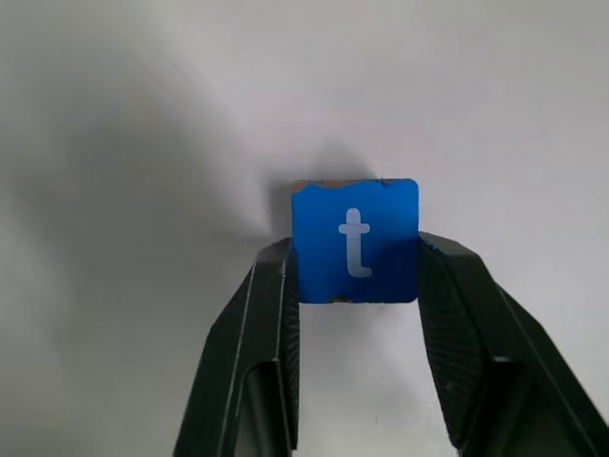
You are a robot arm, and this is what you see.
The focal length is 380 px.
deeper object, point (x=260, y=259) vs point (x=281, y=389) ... point (x=260, y=259)
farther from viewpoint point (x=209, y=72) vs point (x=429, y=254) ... point (x=209, y=72)
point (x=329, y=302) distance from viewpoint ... 9.8 cm
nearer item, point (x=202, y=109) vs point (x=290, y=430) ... point (x=290, y=430)
